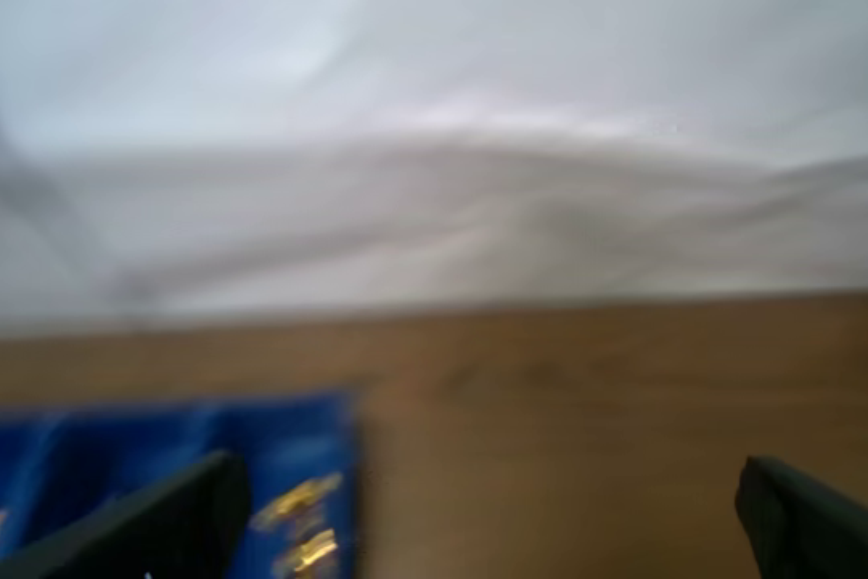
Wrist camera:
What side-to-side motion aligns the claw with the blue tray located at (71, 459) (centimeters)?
left by 28.7 cm
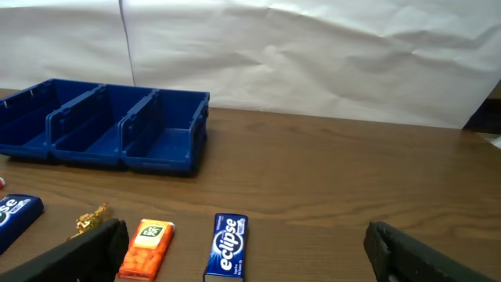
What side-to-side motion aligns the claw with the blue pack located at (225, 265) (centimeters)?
left by 2.5 cm
